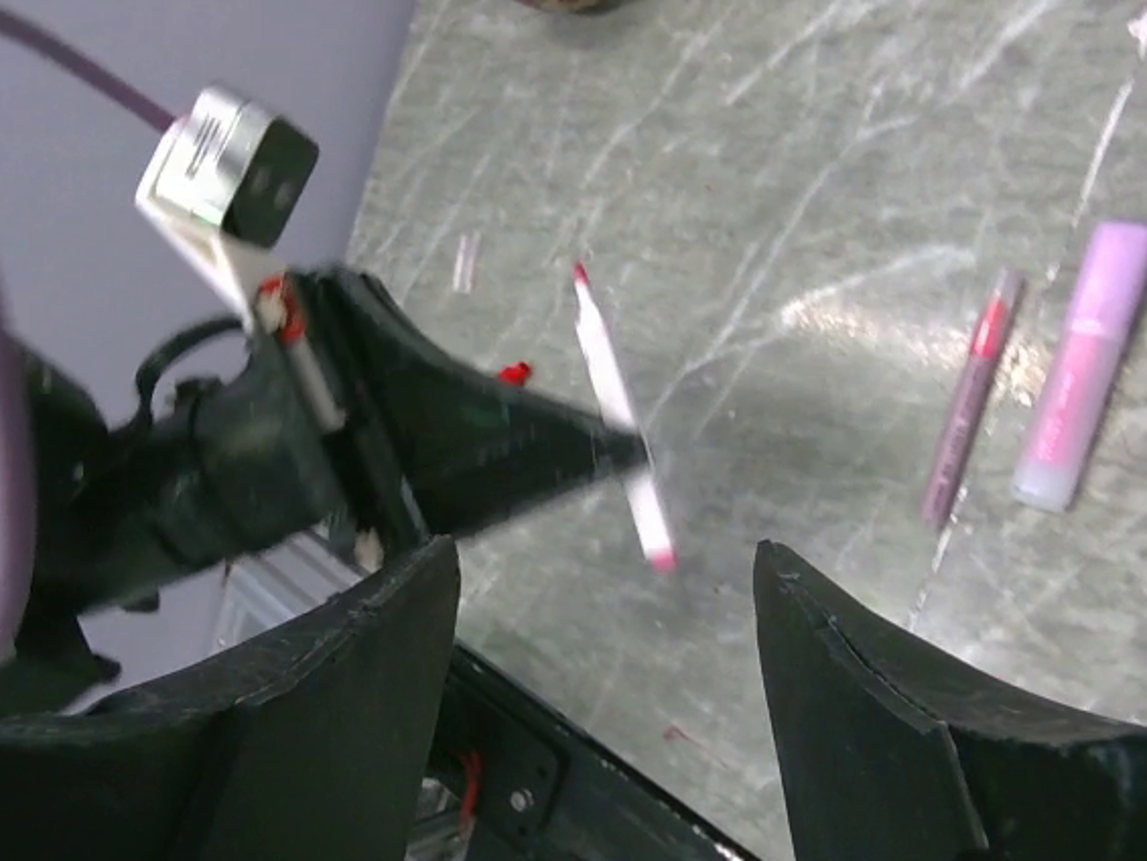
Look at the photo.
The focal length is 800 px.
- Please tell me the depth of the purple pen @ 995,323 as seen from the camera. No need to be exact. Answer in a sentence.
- The purple pen @ 995,323 lies at roughly 35 cm from the camera.
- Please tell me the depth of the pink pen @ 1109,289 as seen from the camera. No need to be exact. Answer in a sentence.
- The pink pen @ 1109,289 lies at roughly 31 cm from the camera.
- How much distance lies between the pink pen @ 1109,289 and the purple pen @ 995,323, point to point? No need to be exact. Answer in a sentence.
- The Euclidean distance from the pink pen @ 1109,289 to the purple pen @ 995,323 measures 5 cm.
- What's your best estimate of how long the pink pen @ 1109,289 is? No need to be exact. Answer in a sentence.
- The longest side of the pink pen @ 1109,289 is approximately 12 cm.
